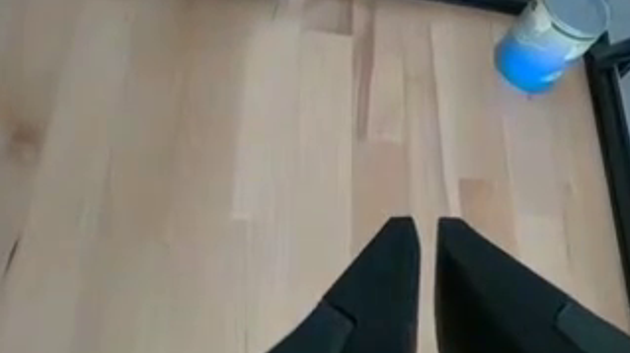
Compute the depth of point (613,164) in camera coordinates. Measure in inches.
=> 22.5 inches
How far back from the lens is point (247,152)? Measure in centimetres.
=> 51.9 centimetres
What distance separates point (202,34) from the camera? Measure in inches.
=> 21.9 inches
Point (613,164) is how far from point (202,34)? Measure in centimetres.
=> 38.9 centimetres
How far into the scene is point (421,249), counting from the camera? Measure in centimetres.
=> 51.3 centimetres
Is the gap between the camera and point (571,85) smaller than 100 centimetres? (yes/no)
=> Yes
